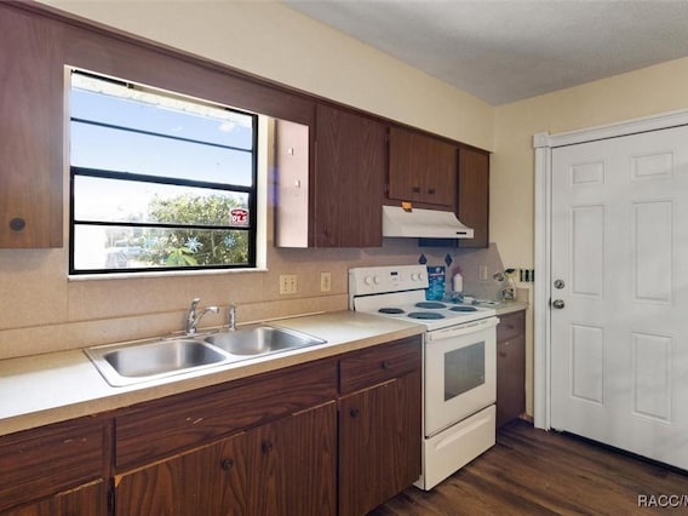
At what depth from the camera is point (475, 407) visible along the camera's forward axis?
2.44 metres

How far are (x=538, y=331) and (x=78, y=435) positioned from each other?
9.59 feet

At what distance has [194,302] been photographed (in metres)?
1.77

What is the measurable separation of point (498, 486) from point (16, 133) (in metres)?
2.73

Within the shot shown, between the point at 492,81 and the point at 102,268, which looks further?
the point at 492,81

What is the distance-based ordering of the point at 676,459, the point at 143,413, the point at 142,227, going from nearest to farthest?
1. the point at 143,413
2. the point at 142,227
3. the point at 676,459

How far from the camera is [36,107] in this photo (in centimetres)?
123

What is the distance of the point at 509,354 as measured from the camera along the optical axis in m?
2.86

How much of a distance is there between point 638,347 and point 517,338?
73 centimetres

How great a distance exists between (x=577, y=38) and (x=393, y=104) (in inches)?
41.6

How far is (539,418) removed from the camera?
116 inches

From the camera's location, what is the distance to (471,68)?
2.59 m

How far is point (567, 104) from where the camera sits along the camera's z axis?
9.37 ft

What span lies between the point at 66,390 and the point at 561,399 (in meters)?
3.05

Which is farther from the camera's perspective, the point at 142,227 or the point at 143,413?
the point at 142,227

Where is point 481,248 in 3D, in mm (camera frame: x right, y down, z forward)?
(1161, -77, 3297)

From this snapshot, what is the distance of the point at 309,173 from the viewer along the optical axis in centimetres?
201

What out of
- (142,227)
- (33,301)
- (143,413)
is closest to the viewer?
(143,413)

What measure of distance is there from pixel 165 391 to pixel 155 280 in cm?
70

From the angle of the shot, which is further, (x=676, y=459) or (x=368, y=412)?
(x=676, y=459)

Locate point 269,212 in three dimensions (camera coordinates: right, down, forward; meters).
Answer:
(-0.42, -0.26, 2.18)

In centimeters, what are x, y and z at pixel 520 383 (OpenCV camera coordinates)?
(135, 96, 300)

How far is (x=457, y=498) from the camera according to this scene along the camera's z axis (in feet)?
6.92
